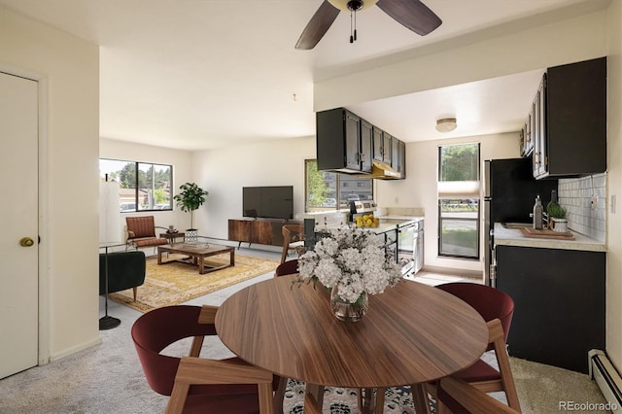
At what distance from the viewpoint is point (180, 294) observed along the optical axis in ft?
12.9

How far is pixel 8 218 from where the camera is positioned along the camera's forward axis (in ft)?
7.01

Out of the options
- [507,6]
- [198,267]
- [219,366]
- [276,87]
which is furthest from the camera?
[198,267]

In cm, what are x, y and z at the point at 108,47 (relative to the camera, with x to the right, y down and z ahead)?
(-177, -140, 266)

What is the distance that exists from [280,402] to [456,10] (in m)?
2.59

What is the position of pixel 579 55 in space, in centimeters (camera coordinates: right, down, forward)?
(192, -108, 218)

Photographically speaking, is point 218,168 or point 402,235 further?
point 218,168

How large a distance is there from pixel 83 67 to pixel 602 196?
4.18 m

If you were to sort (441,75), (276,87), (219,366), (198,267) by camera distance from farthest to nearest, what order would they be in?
(198,267)
(276,87)
(441,75)
(219,366)

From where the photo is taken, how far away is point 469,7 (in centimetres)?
203

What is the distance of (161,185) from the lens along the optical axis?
779 centimetres

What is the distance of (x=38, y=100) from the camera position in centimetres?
228

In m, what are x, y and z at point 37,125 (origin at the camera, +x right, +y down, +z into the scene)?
(-2.04, -0.60, 2.27)

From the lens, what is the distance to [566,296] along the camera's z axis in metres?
2.23

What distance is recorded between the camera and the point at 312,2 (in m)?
2.00

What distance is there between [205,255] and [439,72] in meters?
4.21

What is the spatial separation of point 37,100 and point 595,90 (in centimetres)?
403

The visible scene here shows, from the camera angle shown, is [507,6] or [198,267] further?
[198,267]

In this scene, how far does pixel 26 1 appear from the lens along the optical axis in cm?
204

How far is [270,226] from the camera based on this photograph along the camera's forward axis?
22.2ft

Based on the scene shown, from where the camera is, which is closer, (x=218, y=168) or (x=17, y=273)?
(x=17, y=273)

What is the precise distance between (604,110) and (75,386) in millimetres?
4056

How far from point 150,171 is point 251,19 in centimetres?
638
